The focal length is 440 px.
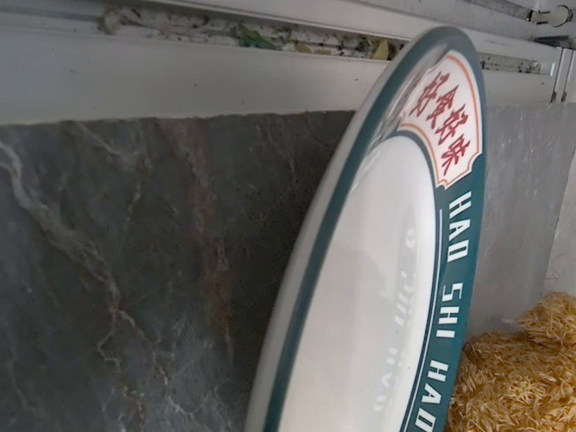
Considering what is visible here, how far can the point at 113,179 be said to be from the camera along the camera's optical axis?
0.307 ft

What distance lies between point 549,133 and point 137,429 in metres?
0.34

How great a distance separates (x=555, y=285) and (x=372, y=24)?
1.204 ft

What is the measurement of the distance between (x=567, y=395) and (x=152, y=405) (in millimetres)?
195

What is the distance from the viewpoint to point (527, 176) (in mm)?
317

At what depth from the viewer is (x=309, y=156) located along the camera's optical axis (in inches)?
5.57

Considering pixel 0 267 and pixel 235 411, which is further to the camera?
pixel 235 411

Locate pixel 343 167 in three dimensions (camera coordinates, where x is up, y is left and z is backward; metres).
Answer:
(0.008, -0.010, -0.087)

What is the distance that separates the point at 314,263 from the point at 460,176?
120mm

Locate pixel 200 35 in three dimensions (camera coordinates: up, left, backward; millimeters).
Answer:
(47, 25, -128)

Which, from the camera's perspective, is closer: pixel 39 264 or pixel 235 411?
pixel 39 264

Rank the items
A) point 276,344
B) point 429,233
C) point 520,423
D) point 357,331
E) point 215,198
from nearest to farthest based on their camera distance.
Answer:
point 276,344 < point 215,198 < point 357,331 < point 429,233 < point 520,423

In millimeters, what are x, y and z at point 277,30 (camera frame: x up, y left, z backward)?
(57, 5, -154)

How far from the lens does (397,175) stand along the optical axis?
0.506 ft

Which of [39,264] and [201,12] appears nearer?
[39,264]

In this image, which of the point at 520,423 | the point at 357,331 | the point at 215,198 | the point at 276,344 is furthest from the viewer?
the point at 520,423

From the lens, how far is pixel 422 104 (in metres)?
0.15

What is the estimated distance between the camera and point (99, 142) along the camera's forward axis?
91 millimetres

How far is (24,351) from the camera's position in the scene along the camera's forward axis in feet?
0.27

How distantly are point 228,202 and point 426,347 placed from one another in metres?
0.12

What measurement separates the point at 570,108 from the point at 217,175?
13.68 inches

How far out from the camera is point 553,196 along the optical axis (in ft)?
1.26

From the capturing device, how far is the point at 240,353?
13.1 centimetres
